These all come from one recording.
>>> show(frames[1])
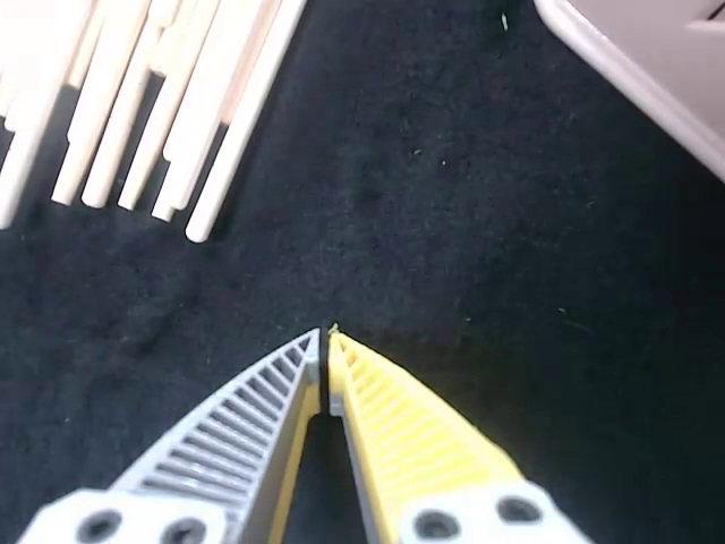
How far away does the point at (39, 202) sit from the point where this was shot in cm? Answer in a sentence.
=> The estimated depth of the point at (39, 202) from the camera is 16.5 cm.
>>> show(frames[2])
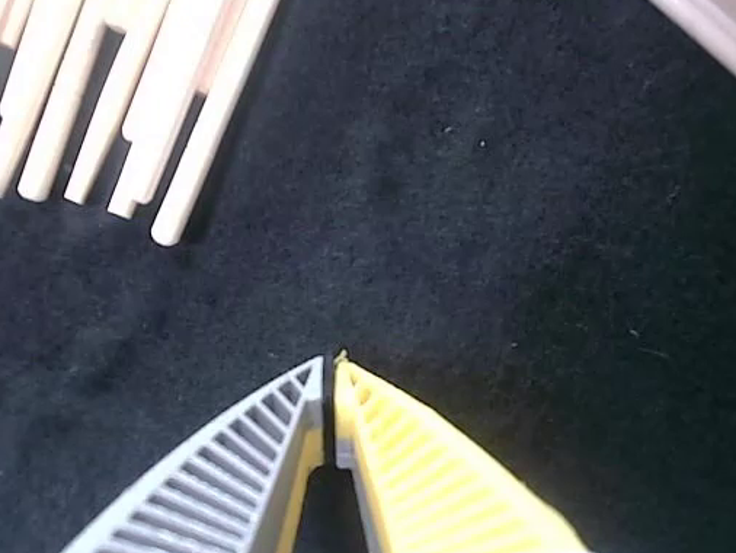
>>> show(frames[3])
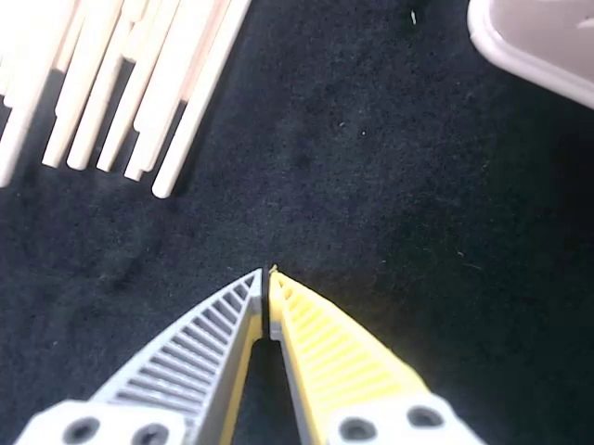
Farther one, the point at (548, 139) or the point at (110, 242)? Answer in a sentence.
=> Comparing how far the point at (548, 139) and the point at (110, 242) are from the camera, the farther is the point at (110, 242).
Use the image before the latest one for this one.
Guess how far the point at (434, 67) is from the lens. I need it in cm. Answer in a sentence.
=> The distance between the lens and the point at (434, 67) is 14.9 cm.
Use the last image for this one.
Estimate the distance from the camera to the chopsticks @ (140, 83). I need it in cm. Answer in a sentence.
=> Looking through the camera, the chopsticks @ (140, 83) are about 16.1 cm away.
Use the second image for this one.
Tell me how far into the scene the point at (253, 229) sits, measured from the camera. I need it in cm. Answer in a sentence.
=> The point at (253, 229) appears at a camera distance of 15.6 cm.
